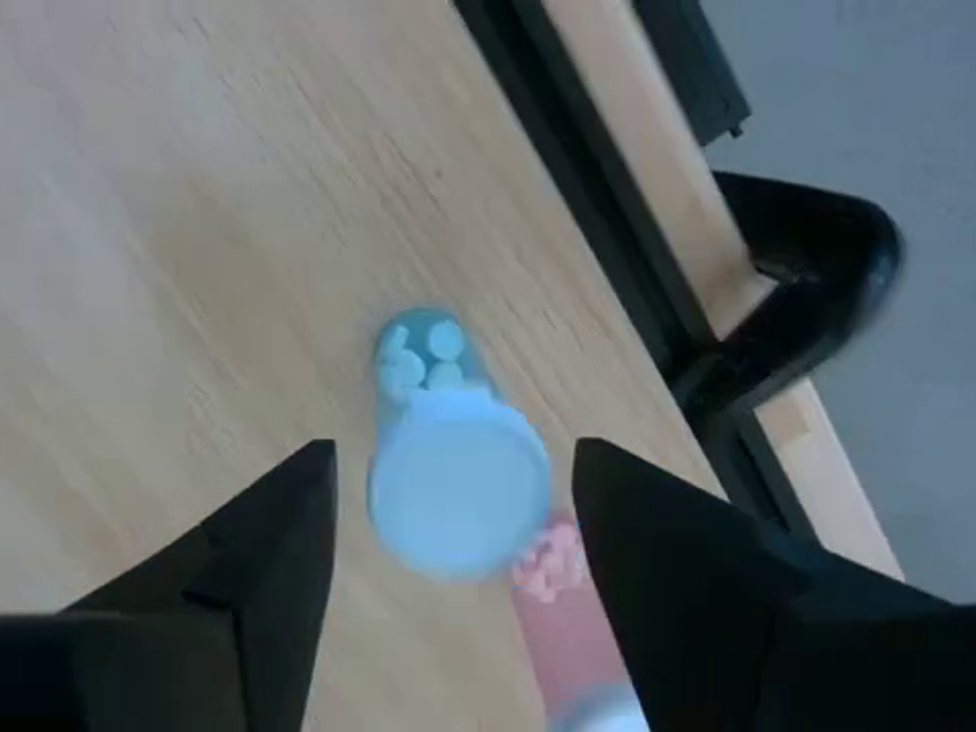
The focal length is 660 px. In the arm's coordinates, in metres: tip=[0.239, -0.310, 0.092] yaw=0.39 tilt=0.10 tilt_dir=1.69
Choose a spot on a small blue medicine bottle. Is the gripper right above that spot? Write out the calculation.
Small blue medicine bottle: pixel (454, 458)
Going straight down, the gripper lands at: (472, 473)
Offset right in the picture ~ -0.004 m
Offset up in the picture ~ 0.008 m
Picture right, in the arm's axes = (cos(yaw), sin(yaw)) = (cos(0.39), sin(0.39)) = (0.925, 0.380)
Picture up, in the arm's axes = (-sin(yaw), cos(yaw)) = (-0.380, 0.925)
Move = offset right * picture right + offset up * picture up = -0.004 * (0.925, 0.380) + 0.008 * (-0.380, 0.925) = (-0.007, 0.006) m
Goal = tip + move = (0.239, -0.310) + (-0.007, 0.006) = (0.232, -0.304) m
Length of the move = sqrt((-0.007)**2 + 0.006**2) = 0.009 m
Lined up (within 0.02 m)? 0.009 < 0.02, so yes
